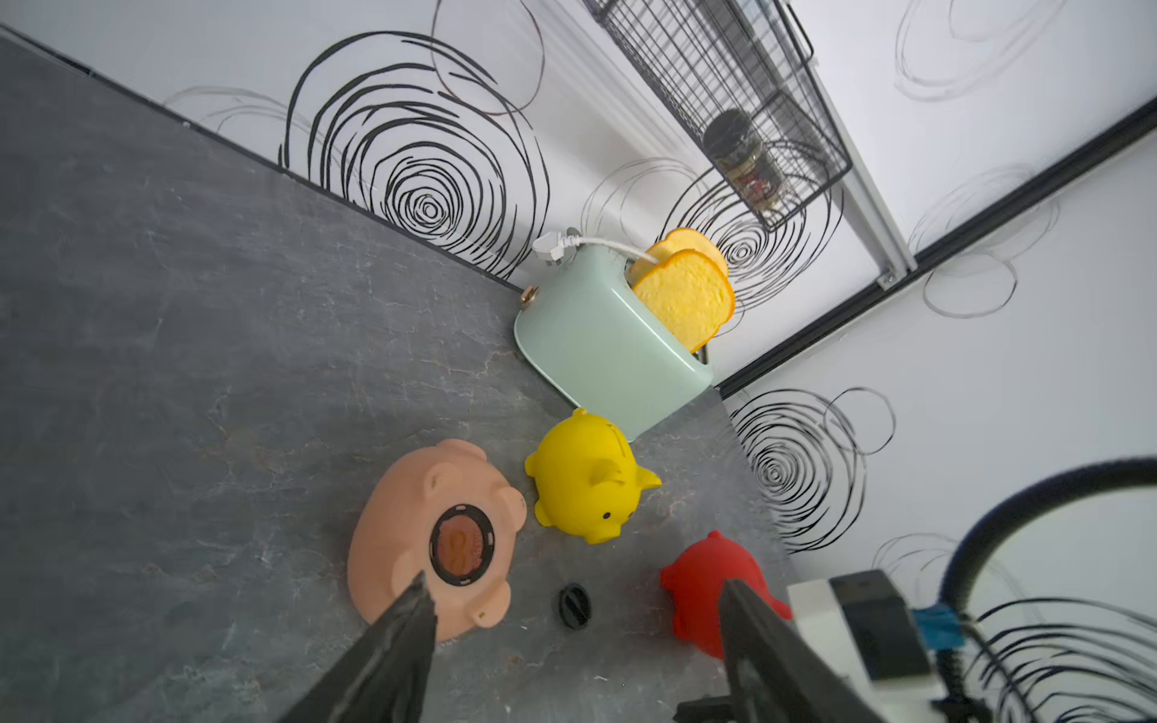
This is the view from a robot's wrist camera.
**If a cover slid in from the right edge of the image, would the red piggy bank located at (717, 561) be hidden after or before the pale pink piggy bank located at (443, 516)?**
before

**Is it true that the pale pink piggy bank located at (443, 516) is closer to the camera than the yellow piggy bank located at (584, 470)?**
yes

**To push the red piggy bank located at (717, 561) away from the pale pink piggy bank located at (443, 516), which side of the red piggy bank located at (717, 561) does my hand go on, right or left, from the camera's view?**
left

